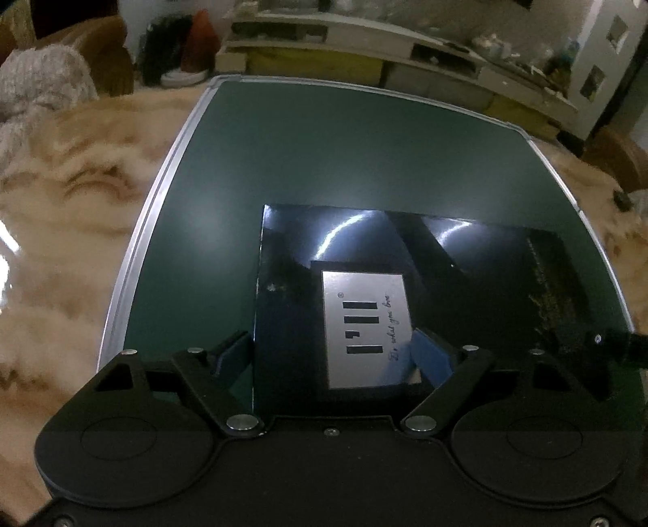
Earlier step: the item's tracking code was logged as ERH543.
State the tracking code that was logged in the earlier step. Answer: ERH543
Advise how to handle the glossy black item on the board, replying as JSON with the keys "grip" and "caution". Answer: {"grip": "hold it gently by its edges", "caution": "avoid scratching or smudging the shiny surface"}
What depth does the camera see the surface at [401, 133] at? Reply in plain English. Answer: Depth: 348mm.
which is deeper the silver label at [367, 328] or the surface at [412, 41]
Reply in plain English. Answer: The more distant is the surface at [412, 41].
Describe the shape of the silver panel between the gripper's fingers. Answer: It is roughly rectangular, with small dark slots cut into it.
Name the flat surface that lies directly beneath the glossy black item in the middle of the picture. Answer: It is a dark green board with a silver-coloured edge.
